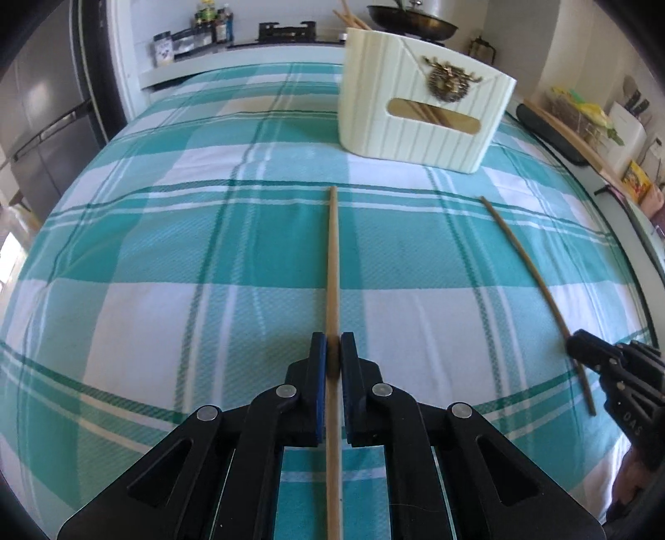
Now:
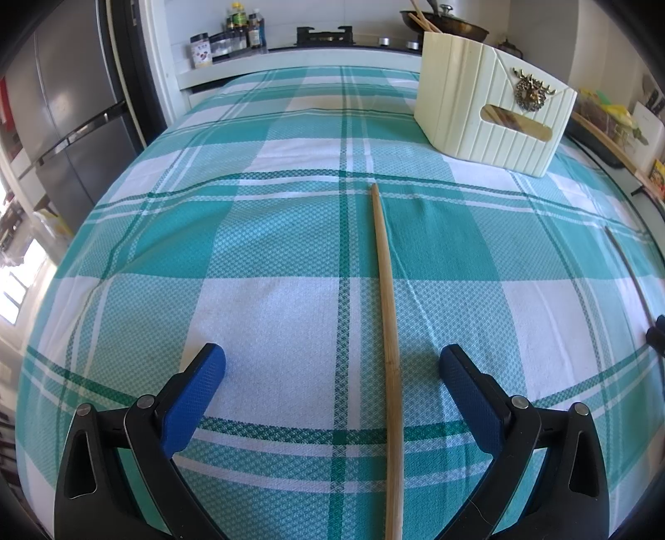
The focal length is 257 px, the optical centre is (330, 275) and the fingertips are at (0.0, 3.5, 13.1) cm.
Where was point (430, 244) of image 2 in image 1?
[290, 251]
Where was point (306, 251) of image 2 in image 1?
[179, 259]
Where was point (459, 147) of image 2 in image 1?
[365, 145]
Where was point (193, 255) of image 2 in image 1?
[105, 263]
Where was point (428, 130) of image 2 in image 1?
[339, 129]
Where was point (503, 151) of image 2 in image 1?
[419, 147]
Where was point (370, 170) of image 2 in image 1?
[259, 177]
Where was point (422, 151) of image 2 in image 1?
[325, 152]
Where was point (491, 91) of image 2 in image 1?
[398, 83]
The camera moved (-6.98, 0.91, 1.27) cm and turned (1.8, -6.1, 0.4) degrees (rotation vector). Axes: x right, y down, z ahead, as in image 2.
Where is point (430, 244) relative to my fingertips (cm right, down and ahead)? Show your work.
Match in image 1: (290, 251)
Lens distortion: small
Without the rotation = (290, 251) rotated by (-1.8, 6.1, -0.4) degrees = (318, 260)
Disparity in x = 318 − 430 = -112 px
Pixels from centre = 318 − 330 = -12 px
Depth = (focal length × move right − pixels from centre × move ahead) / disparity = (257 × (-6.98) − (-12) × 1.27) / (-112) = (-1793.86 − (-15.24)) / (-112) = -1778.62 / (-112) = 15.9 cm
Right of the camera ≈ 6.6 cm
Down from the camera ≈ -2.0 cm
Offset = (right, down, depth) − fingertips = (6.6, -2.0, 15.9) − (0.0, 3.5, 13.1) = (6.6, -5.5, 2.8) cm
Would closing now pinch that exact spot? no
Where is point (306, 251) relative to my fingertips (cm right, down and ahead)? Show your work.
Match in image 1: (179, 259)
Lens distortion: too large to triangulate
Estimated depth ≈ 14.6 cm
Right of the camera = (x − centre x) × depth / focal length = (306 − 330) × 14.6 / 257 = -1.4 cm
Down from the camera = (y − centre y) × depth / focal length = (251 − 275) × 14.6 / 257 = -1.4 cm
Offset = (right, down, depth) − fingertips = (-1.4, -1.4, 14.6) − (0.0, 3.5, 13.1) = (-1.4, -4.9, 1.5) cm
Would closing now pinch that exact spot? no
